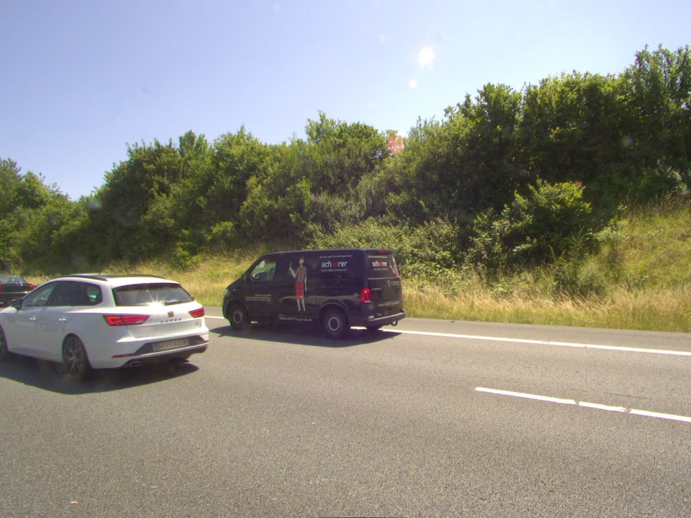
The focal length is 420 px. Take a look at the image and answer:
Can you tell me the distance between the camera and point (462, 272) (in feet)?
57.1

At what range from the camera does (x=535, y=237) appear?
17316 mm

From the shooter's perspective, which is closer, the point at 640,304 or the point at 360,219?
the point at 640,304

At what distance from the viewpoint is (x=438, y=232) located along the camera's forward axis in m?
20.0

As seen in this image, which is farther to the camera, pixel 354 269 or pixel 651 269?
pixel 651 269

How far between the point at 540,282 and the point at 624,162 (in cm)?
1017

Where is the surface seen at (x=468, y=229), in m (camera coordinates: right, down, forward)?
(5.55, -1.28, 18.97)

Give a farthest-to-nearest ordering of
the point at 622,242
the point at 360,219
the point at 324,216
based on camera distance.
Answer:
the point at 324,216
the point at 360,219
the point at 622,242

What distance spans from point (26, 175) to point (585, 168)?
65035 millimetres

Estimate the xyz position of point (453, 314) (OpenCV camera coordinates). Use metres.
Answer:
(3.40, 1.68, 13.16)

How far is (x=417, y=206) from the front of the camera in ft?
75.9

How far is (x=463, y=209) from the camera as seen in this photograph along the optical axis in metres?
22.0

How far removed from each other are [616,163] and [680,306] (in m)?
13.2

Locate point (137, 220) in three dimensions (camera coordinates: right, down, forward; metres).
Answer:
(-16.96, -3.04, 35.30)

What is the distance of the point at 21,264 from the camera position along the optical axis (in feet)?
154

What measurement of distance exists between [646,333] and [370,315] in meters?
6.41

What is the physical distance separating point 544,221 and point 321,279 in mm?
12380

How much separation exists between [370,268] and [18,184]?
2532 inches

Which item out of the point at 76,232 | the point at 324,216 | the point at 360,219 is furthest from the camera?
the point at 76,232

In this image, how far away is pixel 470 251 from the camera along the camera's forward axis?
17.8m

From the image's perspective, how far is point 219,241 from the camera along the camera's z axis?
3068 centimetres

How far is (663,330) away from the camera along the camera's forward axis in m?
9.85

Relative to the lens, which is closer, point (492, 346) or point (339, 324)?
point (492, 346)
